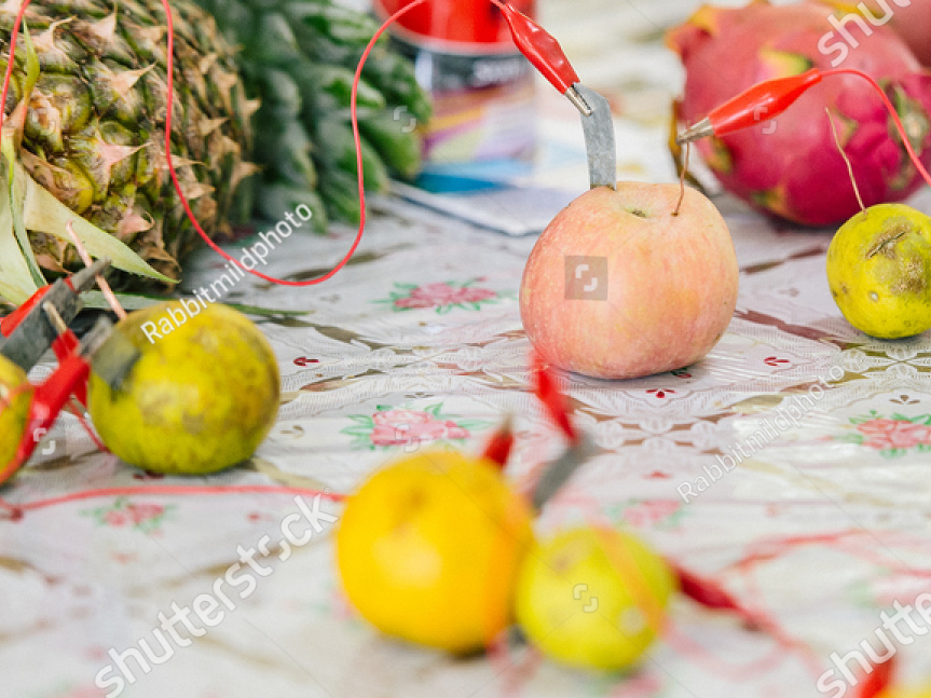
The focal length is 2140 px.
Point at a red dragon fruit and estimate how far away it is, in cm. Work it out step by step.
Location: (817, 119)
Edge pixels: (665, 41), (930, 170)
Size in pixels = sqrt((930 - 665)^2 + (170 - 41)^2) = 295 px
Physical size ≈ 11.0 cm
Distance from the camera = focal length * physical size / size in pixels = 2140 * 11.0 / 295 = 79.8 cm
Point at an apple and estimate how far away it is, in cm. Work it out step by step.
Location: (629, 282)
Edge pixels: (524, 327), (729, 240)
Size in pixels = sqrt((729 - 524)^2 + (327 - 240)^2) = 223 px
Physical size ≈ 7.1 cm
Distance from the camera = focal length * physical size / size in pixels = 2140 * 7.1 / 223 = 68.1 cm
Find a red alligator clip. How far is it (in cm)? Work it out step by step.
Location: (752, 106)
Edge pixels: (678, 141), (825, 71)
Size in pixels = sqrt((825 - 678)^2 + (141 - 71)^2) = 163 px
Physical size ≈ 5.4 cm
Distance from the camera = focal length * physical size / size in pixels = 2140 * 5.4 / 163 = 70.9 cm
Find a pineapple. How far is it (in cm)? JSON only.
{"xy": [262, 18], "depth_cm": 83.3}
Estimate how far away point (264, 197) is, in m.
0.830
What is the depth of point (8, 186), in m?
0.689
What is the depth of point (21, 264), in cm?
69.1
